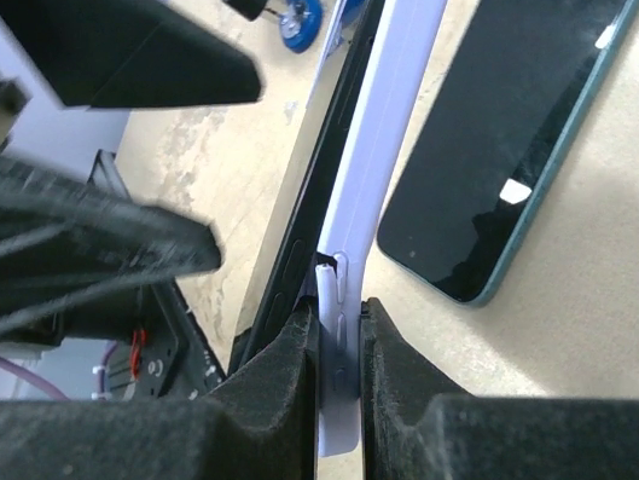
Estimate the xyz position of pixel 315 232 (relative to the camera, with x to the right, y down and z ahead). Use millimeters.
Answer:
(-1, -2, 118)

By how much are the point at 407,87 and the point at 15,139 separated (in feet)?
2.161

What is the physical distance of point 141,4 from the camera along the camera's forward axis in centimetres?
15.3

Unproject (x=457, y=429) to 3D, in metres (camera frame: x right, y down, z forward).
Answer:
(0.010, 0.013, 0.036)

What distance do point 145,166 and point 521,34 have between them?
1.456 ft

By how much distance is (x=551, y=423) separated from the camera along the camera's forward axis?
0.033 m

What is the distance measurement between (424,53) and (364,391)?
70mm

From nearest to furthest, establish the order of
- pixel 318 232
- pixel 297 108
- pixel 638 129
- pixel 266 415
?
1. pixel 266 415
2. pixel 318 232
3. pixel 638 129
4. pixel 297 108

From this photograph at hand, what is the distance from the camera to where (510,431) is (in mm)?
32

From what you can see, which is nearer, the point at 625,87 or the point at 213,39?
the point at 213,39

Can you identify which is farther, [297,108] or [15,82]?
[297,108]

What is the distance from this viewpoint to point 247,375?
0.296 ft

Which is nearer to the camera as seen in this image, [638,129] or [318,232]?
[318,232]

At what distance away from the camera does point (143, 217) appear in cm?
11.8

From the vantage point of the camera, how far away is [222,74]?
0.550ft

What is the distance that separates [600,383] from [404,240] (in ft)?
0.337

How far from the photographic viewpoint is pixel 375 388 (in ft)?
0.285

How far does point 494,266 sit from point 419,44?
12.4 cm

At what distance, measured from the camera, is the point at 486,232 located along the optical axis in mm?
210

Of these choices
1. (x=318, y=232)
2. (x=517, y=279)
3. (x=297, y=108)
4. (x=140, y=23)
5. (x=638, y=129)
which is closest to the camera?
(x=318, y=232)

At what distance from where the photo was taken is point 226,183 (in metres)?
0.414

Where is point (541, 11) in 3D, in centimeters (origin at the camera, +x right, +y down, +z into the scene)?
(9.0, -9.2, 20.9)

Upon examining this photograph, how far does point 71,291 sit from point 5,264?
0.016 metres
